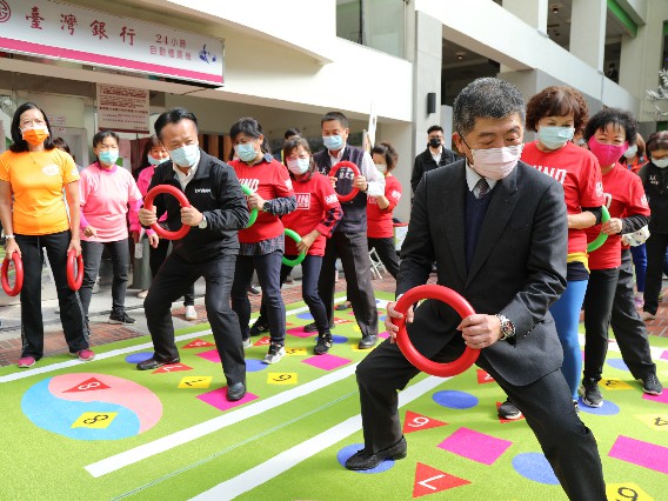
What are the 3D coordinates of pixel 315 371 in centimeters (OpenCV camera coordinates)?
(-15, 96, 427)

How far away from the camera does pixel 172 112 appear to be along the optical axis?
11.8 feet

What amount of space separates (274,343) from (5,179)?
8.03ft

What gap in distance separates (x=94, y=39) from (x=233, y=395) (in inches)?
186

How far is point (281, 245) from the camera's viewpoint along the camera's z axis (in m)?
4.47

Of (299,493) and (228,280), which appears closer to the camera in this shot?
(299,493)

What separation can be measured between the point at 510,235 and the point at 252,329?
368cm

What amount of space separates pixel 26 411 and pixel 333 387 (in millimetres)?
2055

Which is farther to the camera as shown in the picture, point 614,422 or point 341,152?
point 341,152

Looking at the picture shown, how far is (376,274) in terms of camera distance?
8.62 metres

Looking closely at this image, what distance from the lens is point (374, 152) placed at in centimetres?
652

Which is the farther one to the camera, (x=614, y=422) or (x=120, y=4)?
(x=120, y=4)

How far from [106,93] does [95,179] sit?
313 centimetres

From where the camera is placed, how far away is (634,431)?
3.27 metres

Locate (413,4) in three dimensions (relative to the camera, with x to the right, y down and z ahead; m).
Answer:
(1.62, -5.05, 11.04)

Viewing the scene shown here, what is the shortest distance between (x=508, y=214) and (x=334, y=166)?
120 inches

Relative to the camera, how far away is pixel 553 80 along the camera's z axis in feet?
51.1

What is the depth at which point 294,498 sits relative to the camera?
8.24 feet

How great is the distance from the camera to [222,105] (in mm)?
11954

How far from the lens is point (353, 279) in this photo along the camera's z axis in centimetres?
487

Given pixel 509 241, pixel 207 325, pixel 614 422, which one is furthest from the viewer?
pixel 207 325

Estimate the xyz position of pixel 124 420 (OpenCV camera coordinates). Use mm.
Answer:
(-1312, 1062, 3320)

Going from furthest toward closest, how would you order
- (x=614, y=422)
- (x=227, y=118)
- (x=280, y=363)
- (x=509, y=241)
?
(x=227, y=118)
(x=280, y=363)
(x=614, y=422)
(x=509, y=241)
